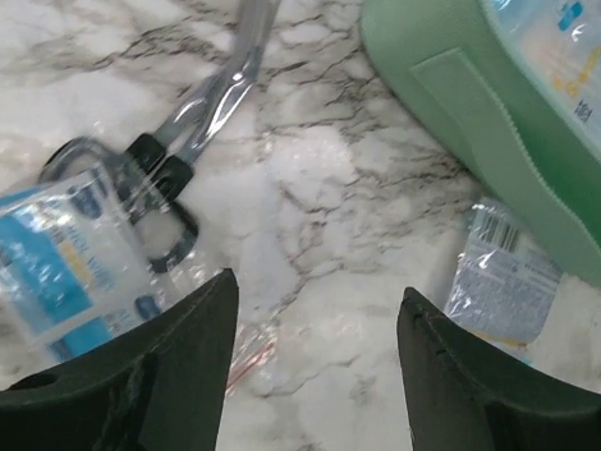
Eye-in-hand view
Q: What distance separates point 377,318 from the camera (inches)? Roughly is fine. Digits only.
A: 10
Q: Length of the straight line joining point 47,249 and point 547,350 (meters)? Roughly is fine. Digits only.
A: 0.28
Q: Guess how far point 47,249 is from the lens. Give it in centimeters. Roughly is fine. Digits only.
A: 19
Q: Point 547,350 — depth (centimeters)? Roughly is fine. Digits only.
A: 30
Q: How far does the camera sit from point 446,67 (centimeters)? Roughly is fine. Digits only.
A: 20
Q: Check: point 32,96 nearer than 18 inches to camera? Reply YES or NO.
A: YES
